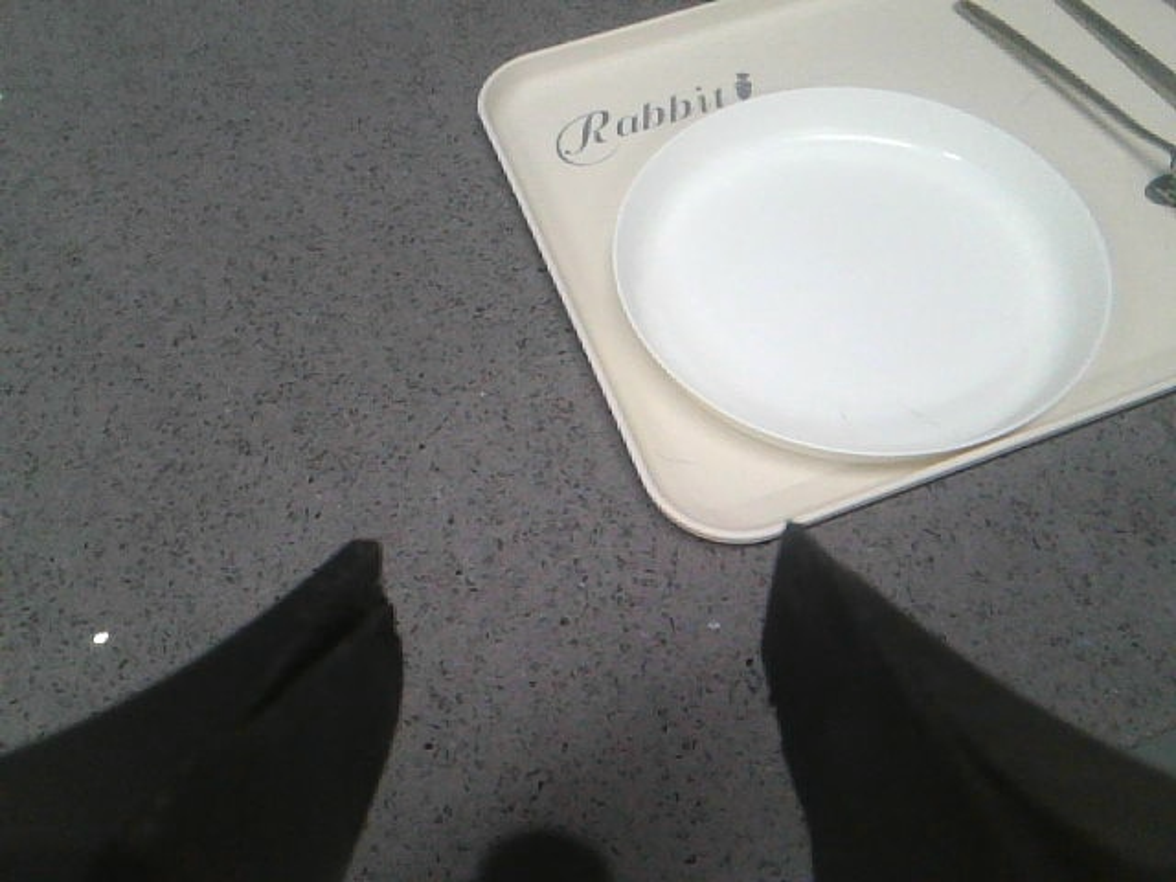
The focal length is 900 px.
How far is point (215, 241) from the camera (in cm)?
39.4
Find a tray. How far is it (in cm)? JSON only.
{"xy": [577, 114], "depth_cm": 42.4}
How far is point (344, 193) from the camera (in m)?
0.406
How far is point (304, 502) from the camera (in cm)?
32.2
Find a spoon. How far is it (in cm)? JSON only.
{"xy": [1015, 37], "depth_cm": 43.1}
